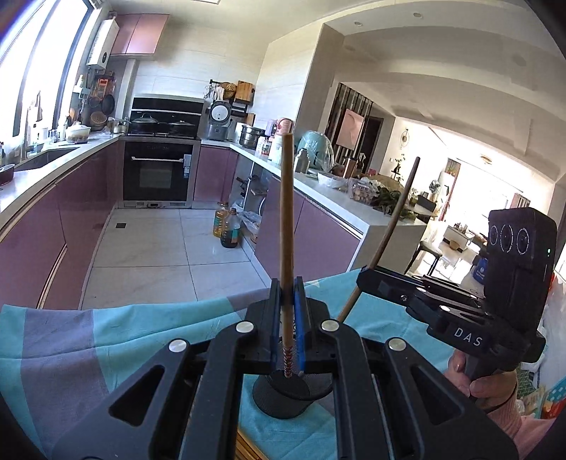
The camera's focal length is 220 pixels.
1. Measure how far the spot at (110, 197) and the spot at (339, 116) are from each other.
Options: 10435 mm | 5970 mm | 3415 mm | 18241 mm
3415 mm
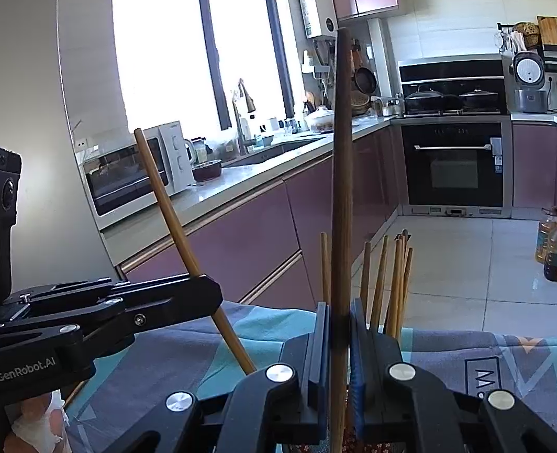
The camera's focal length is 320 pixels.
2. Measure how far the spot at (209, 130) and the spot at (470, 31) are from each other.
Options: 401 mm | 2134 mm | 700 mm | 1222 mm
2134 mm
